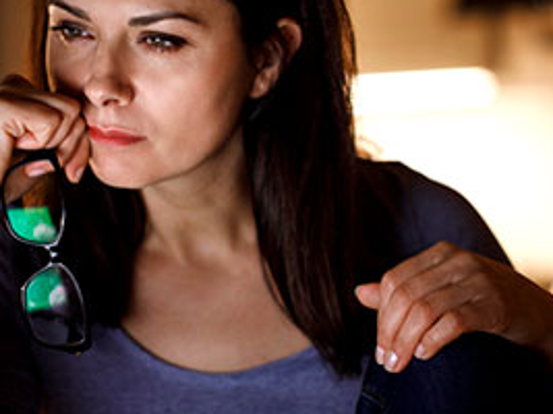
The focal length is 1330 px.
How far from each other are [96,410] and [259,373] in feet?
0.55

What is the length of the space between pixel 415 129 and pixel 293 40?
7.35 feet

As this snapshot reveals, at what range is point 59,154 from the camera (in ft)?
4.33

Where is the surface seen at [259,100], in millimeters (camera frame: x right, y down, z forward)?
(-18, -122, 1532)

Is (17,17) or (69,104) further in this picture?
(17,17)

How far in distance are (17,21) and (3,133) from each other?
8.63 feet

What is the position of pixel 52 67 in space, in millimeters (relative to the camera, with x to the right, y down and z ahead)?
(-224, -140, 1363)

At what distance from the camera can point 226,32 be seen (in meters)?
1.41

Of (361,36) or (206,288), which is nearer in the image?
(206,288)

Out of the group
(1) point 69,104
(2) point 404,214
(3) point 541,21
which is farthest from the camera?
(3) point 541,21

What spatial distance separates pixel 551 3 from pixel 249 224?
1.86 meters

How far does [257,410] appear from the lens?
1.35 metres

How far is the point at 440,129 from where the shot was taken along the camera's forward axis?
370 cm

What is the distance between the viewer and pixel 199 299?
1442 mm

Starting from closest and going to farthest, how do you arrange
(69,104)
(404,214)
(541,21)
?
(69,104)
(404,214)
(541,21)

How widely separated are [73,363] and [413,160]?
8.12ft

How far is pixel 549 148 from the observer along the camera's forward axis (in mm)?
3544

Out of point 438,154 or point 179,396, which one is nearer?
point 179,396

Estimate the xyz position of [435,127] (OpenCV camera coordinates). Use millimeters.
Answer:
(444, -222, 3704)

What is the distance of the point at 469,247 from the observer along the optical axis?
58.1 inches

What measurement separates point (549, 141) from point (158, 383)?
2.38 m

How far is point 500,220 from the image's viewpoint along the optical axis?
3.63 metres

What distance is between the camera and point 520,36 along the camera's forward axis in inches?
133
